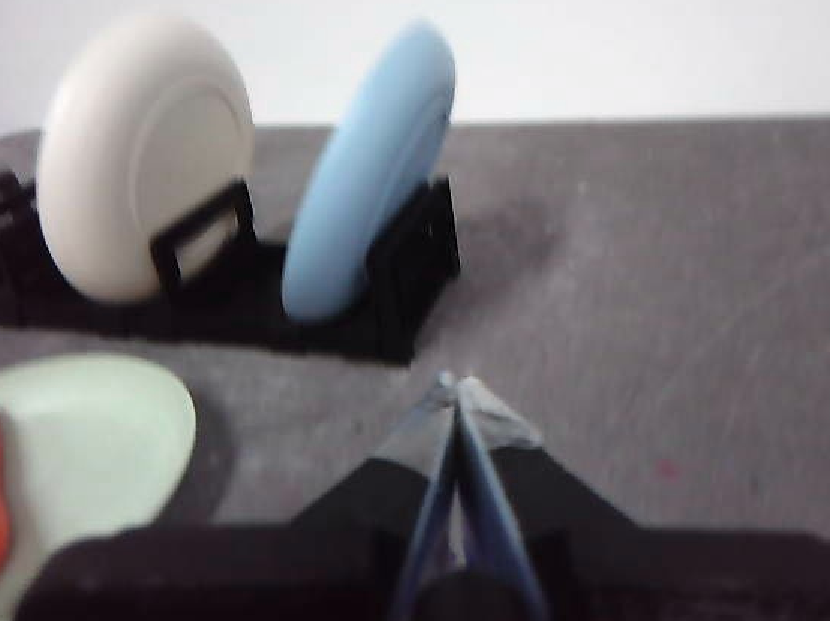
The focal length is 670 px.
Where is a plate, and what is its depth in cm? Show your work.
Position in the image: (149, 132)
Edges: (53, 258), (217, 42)
Size in pixels = √((217 - 53)² + (258 - 42)²) = 271 px
True size ≈ 16.8 cm
Depth = focal length × true size / size in pixels = 670 × 16.8 / 271 = 41.5 cm
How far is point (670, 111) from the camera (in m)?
0.753
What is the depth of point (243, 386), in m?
0.417
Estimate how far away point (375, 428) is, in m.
0.372
